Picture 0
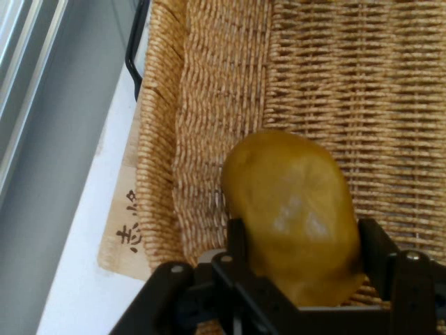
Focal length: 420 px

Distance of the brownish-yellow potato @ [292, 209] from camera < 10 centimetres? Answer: No.
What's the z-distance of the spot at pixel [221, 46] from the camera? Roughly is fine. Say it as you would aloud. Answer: Twenty-five centimetres.
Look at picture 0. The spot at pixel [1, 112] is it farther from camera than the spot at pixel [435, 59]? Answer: Yes.
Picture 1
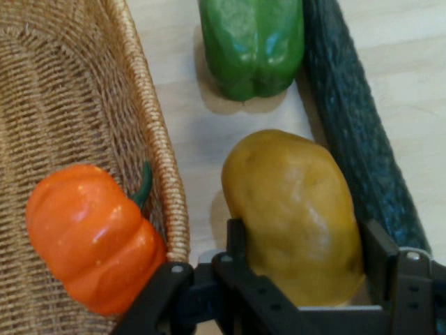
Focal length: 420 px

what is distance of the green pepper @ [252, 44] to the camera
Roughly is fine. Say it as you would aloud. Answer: Twenty-six centimetres.
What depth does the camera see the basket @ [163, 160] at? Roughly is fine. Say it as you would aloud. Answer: Twenty-two centimetres.
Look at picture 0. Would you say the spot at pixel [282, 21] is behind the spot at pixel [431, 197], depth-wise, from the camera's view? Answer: Yes.
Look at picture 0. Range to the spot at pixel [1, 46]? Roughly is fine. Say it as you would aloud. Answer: Thirty-six centimetres.
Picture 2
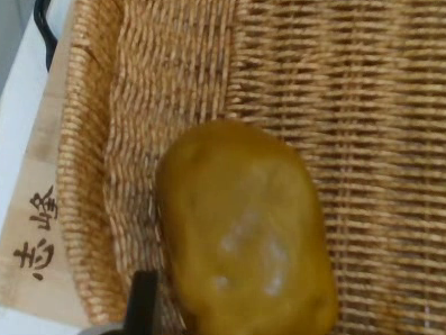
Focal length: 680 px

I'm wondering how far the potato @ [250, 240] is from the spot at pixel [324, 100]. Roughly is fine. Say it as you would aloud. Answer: Nine centimetres.
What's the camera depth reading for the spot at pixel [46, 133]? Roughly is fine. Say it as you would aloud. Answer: Thirty-two centimetres.
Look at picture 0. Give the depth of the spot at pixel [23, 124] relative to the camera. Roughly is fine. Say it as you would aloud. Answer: Forty centimetres.
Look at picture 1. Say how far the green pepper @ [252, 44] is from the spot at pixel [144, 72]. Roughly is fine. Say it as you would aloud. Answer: Seven centimetres.
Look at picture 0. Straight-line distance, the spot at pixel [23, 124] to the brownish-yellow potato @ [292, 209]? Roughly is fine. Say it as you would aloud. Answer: Thirty-two centimetres.
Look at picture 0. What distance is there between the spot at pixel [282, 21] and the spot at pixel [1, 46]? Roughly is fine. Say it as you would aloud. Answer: Twenty-five centimetres.
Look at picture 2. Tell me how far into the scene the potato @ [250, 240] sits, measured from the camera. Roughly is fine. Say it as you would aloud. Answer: Twenty-three centimetres.
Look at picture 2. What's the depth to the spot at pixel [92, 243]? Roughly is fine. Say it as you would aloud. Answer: Twenty-three centimetres.
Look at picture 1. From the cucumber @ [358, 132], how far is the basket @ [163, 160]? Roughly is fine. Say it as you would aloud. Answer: Twelve centimetres.
